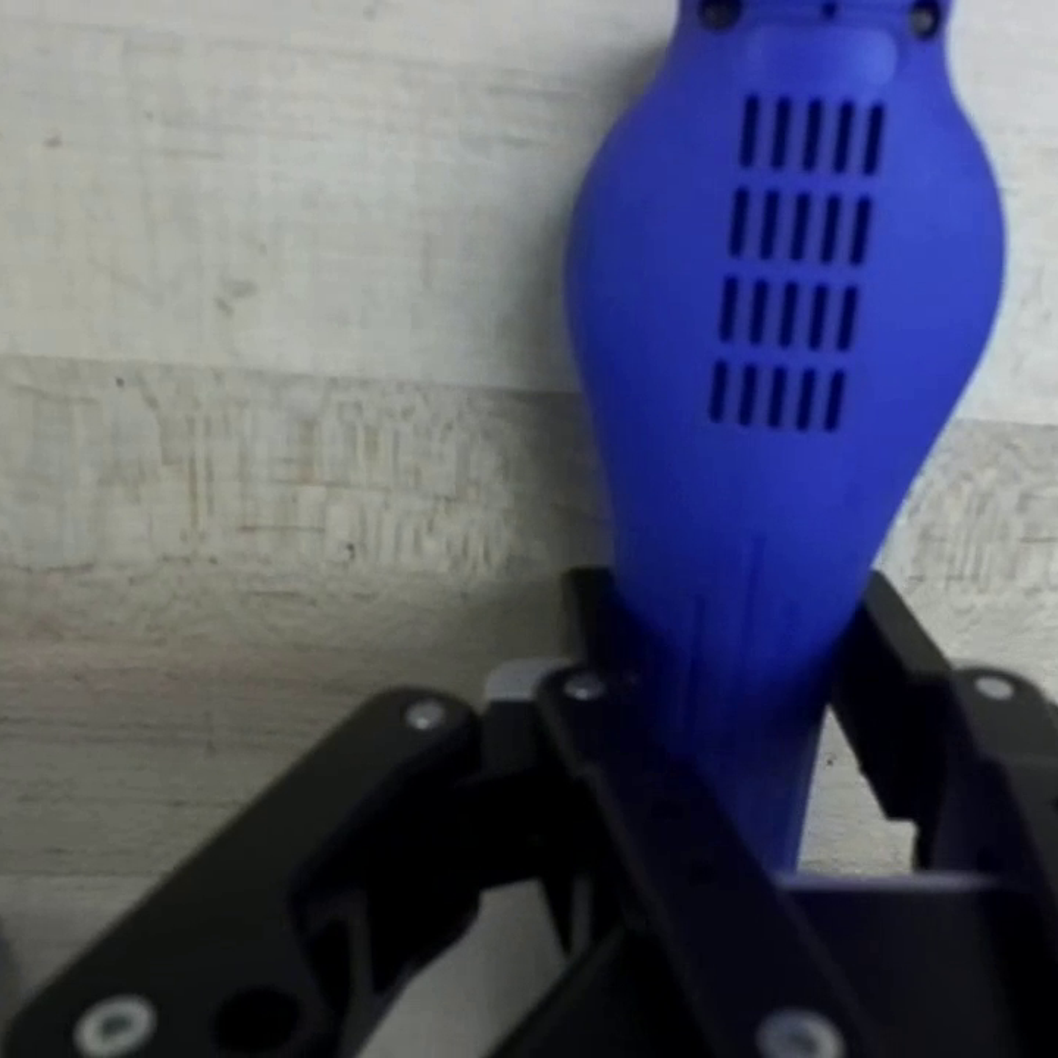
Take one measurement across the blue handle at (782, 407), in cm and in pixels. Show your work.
Real span ≈ 4.8 cm
Endpoints: (570, 329), (923, 459)
Span in the image = √((923 - 570)² + (459 - 329)²) = 376 px
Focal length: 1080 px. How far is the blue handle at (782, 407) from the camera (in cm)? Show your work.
Depth = focal length × real span / span in the image = 1080 × 4.8 / 376 = 13.8 cm
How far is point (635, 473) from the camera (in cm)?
14.0
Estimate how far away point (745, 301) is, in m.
0.127
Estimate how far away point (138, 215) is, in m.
0.157
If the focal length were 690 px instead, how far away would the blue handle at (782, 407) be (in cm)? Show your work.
Depth = focal length × real span / span in the image = 690 × 4.8 / 376 = 8.8 cm
